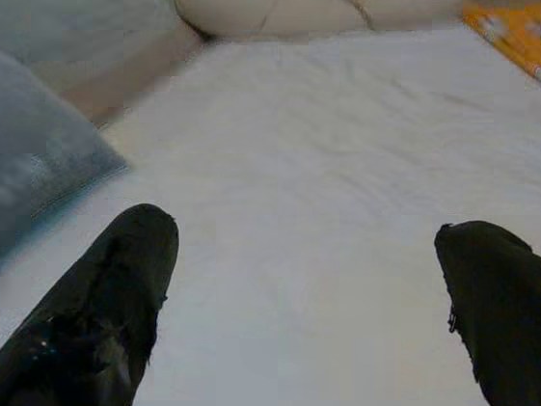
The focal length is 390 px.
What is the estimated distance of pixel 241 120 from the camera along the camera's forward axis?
62.5cm

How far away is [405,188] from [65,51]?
21.20 inches

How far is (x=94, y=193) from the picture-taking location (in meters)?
0.479

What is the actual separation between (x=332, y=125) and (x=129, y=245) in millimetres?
530

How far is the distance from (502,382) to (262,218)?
13.22 inches

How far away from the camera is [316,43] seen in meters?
0.960

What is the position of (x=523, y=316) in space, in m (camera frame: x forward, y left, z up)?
(0.068, -0.045, -0.020)

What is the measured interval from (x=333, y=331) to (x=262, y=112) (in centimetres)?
43.8

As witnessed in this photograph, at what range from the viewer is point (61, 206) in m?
0.431

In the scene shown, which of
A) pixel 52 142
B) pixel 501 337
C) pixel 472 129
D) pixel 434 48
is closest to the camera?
pixel 501 337

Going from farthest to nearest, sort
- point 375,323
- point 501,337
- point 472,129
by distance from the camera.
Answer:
1. point 472,129
2. point 375,323
3. point 501,337

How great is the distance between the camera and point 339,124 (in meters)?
0.581

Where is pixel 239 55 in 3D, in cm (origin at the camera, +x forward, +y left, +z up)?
(94.0, 7.4, 35.8)

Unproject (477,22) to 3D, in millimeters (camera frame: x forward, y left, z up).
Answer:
(947, -518, 450)

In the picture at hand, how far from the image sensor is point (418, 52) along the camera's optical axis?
0.831 m

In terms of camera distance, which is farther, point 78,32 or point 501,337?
point 78,32

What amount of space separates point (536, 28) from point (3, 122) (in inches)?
40.57

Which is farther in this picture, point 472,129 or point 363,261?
point 472,129

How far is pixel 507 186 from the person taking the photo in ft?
1.380

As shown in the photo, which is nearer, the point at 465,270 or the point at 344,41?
the point at 465,270

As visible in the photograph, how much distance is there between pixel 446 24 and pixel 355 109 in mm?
560

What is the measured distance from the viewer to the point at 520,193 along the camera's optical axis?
40.9cm

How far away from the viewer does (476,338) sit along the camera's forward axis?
0.082 metres
